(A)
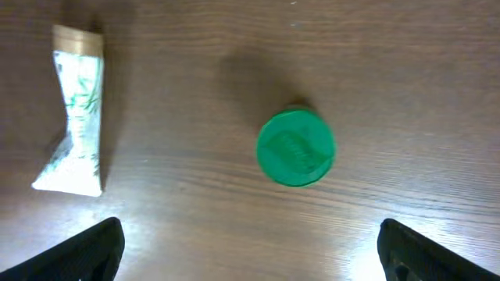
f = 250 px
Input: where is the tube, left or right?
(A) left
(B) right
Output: A
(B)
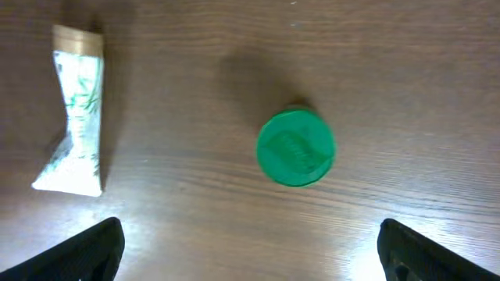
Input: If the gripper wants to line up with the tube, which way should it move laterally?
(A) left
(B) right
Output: A
